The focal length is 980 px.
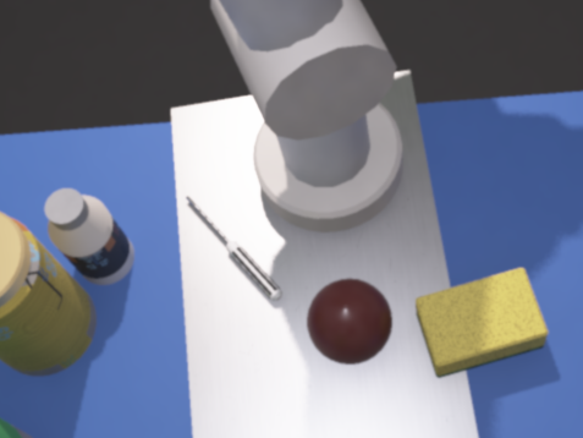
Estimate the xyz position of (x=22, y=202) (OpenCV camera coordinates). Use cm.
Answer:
(-23.8, -1.4, 88.8)

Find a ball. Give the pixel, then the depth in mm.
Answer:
(350,321), 728 mm

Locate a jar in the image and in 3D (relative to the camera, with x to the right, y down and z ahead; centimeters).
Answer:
(5, 291), at (-19.5, 5.0, 68.2)

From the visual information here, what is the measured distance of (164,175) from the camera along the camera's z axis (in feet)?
2.884

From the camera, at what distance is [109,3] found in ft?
5.964

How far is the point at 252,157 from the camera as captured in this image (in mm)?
838

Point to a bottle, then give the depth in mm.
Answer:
(88,236), 773 mm

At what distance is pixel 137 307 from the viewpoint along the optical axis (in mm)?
829

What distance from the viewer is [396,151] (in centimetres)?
81.7

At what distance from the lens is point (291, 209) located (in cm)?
81.0

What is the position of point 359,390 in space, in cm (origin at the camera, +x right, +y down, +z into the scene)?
(5.4, 13.5, 77.1)

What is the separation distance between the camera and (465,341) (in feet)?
2.425

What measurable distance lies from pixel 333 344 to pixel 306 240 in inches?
4.93

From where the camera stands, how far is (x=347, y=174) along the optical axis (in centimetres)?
80.1
